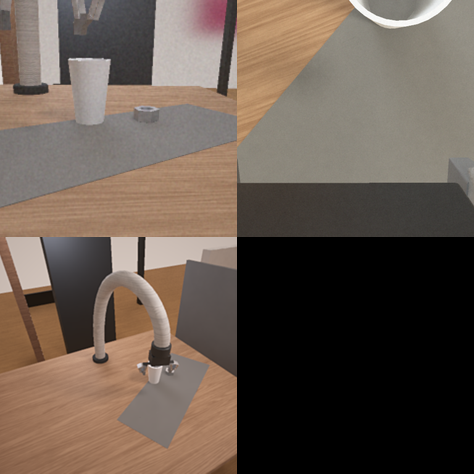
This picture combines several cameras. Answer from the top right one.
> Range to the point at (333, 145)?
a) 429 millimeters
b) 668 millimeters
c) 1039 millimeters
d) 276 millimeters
d
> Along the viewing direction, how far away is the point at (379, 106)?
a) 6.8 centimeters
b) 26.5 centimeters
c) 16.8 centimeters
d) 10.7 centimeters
b
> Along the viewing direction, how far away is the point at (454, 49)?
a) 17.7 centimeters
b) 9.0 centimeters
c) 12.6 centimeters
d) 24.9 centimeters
d
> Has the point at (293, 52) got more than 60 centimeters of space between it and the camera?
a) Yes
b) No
b
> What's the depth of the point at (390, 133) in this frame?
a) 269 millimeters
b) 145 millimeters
a
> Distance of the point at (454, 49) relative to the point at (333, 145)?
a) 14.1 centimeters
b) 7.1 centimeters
a
